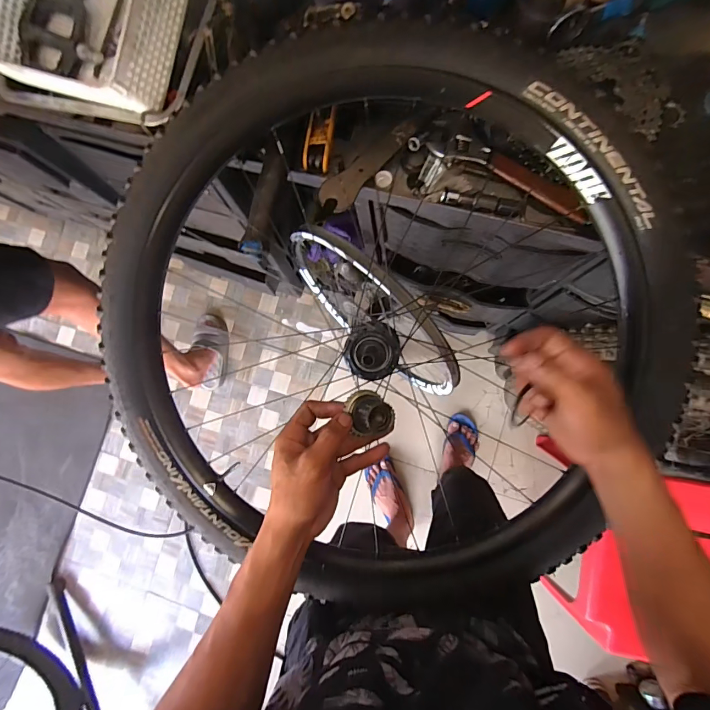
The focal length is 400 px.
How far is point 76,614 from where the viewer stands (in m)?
1.368

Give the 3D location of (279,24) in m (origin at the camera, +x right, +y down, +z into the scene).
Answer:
(-0.100, -0.439, 0.525)

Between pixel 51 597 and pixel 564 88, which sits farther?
pixel 51 597

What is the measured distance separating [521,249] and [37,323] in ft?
5.549

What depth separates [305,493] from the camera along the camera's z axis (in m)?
0.362

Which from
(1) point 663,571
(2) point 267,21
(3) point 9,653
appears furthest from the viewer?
(3) point 9,653

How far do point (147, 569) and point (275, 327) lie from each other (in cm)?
96.0

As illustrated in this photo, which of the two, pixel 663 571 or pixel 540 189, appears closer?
pixel 663 571

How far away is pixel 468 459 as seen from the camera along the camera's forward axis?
126.2cm

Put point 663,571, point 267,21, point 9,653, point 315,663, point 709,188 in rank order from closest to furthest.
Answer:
point 663,571 < point 315,663 < point 709,188 < point 267,21 < point 9,653

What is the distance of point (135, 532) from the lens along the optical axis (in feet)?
4.604

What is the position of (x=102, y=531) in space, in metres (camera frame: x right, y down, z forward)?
(-0.894, 0.625, 1.400)

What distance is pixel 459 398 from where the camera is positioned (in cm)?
130.5

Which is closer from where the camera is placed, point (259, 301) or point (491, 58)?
point (491, 58)

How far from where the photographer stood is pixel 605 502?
0.368m

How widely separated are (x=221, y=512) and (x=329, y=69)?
574 millimetres

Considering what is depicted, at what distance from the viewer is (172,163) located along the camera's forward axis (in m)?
0.472

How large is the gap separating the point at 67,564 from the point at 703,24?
2.062m

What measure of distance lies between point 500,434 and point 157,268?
1098mm

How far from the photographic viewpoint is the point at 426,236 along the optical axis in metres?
0.678

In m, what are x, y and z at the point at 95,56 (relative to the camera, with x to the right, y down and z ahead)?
(-0.322, -0.371, 0.492)

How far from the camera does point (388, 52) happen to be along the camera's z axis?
42.1 cm

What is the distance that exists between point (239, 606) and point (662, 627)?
1.175ft
